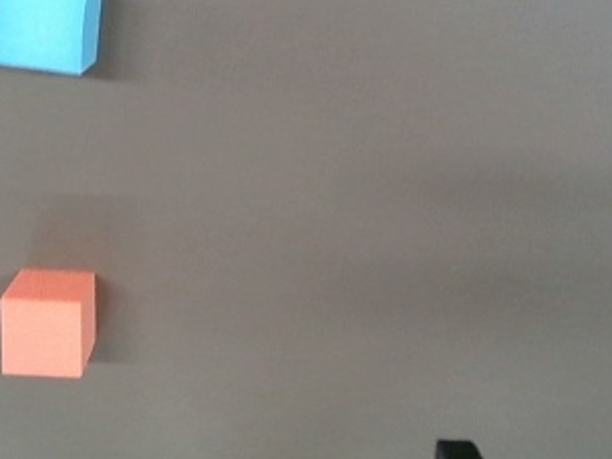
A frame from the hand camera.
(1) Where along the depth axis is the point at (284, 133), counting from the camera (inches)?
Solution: It's roughly 23.8 in from the lens.
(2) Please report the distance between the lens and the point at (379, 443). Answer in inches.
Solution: Estimated at 28.0 in.
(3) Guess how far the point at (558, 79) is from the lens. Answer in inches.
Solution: Close to 24.0 in.
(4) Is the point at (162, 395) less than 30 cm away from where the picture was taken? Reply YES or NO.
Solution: NO
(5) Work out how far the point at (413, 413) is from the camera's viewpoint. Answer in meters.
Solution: Roughly 0.703 m from the viewpoint.
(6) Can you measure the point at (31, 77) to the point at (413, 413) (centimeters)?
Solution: Around 42.9 cm.
